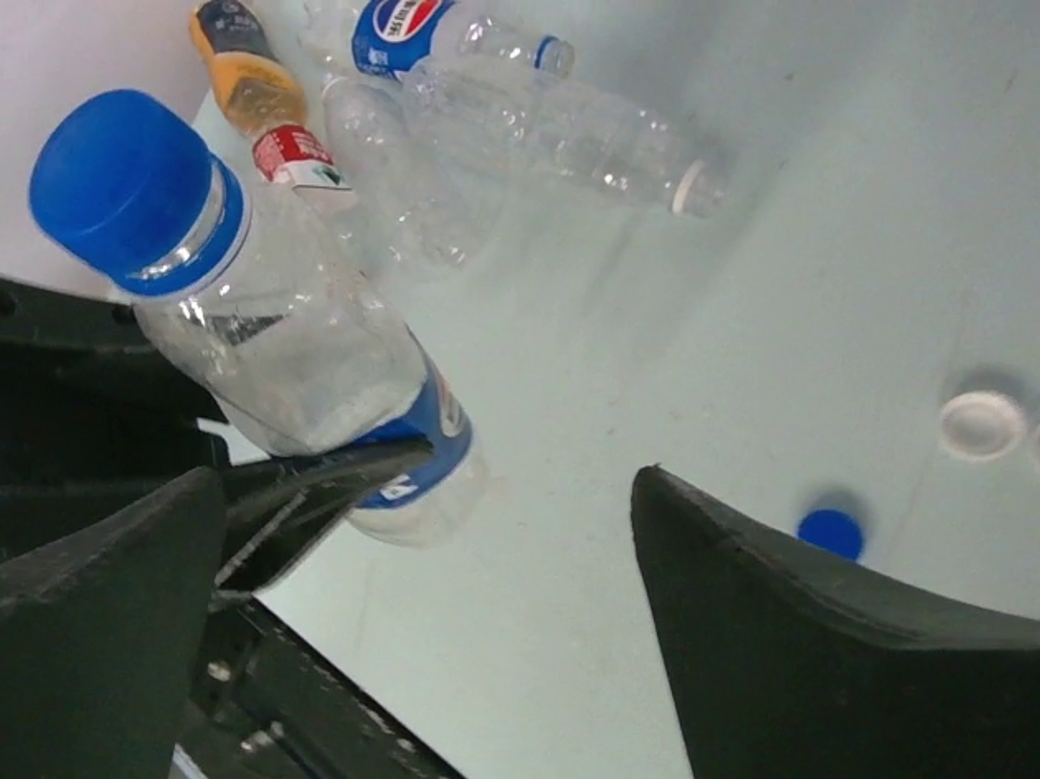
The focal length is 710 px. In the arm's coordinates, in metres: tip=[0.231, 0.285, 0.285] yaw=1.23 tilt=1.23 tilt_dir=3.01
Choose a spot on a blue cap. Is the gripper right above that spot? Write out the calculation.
Blue cap: at (822, 527)
Where the gripper would land: (698, 558)
Gap right in the image ≈ 0.061 m
Gap up in the image ≈ 0.012 m
Image right, in the arm's axes = (cos(yaw), sin(yaw)) = (cos(1.23), sin(1.23)) = (0.334, 0.942)
Image up, in the arm's axes = (-sin(yaw), cos(yaw)) = (-0.942, 0.334)
Move = gap right * image right + gap up * image up = 0.061 * (0.334, 0.942) + 0.012 * (-0.942, 0.334) = (0.009, 0.061) m
New position = tip + move = (0.231, 0.285) + (0.009, 0.061) = (0.240, 0.346) m
Distance to move = sqrt(0.009^2 + 0.061^2) = 0.062 m
Lined up (within 0.02 m)? 0.062 >= 0.02, so no
